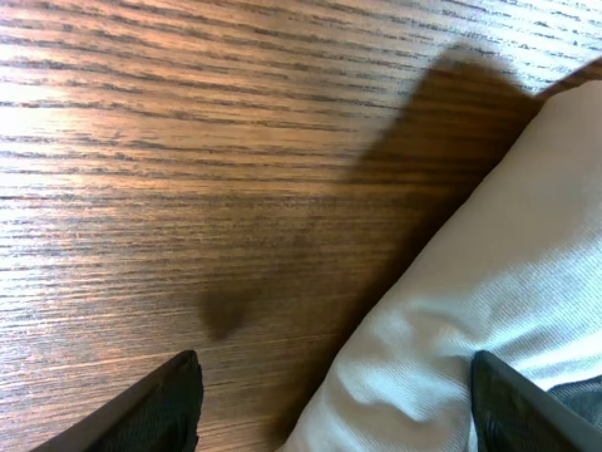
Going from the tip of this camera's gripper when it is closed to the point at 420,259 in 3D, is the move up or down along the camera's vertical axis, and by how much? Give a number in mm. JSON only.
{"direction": "up", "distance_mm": 25}

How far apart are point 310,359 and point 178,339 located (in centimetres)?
4.0

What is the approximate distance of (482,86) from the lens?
9.0 centimetres

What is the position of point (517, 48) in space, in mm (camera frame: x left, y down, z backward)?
(-49, -40, -87)

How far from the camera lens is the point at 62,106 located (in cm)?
7.3

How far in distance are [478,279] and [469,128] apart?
0.04m

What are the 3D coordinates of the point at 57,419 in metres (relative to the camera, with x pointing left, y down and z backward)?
(0.062, 0.050, -0.110)

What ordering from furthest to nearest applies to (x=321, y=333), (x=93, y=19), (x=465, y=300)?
1. (x=321, y=333)
2. (x=465, y=300)
3. (x=93, y=19)

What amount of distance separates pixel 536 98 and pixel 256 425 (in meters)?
0.13

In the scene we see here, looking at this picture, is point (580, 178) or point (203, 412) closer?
point (580, 178)

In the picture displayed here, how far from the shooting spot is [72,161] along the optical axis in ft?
0.26

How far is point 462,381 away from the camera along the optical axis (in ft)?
0.30

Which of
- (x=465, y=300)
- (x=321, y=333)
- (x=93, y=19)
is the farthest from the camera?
(x=321, y=333)

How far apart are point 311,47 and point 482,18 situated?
3.8cm

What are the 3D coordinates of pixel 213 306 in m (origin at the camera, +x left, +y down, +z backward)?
(0.021, 0.020, -0.104)

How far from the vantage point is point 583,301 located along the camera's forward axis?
8.3cm

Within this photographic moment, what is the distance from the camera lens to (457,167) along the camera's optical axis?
0.329ft

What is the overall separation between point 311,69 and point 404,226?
4.8 cm

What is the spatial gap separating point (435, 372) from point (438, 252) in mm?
28

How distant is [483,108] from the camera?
0.09 m

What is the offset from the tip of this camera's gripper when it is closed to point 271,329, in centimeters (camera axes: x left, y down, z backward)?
(1.6, -0.6, -1.8)

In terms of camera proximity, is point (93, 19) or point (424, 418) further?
point (424, 418)

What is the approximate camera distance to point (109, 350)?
0.336 feet

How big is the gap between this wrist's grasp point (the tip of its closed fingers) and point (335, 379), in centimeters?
1.9

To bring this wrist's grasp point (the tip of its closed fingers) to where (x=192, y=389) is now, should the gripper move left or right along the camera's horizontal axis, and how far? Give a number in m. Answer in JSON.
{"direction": "left", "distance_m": 0.032}

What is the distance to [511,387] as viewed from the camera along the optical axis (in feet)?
0.23
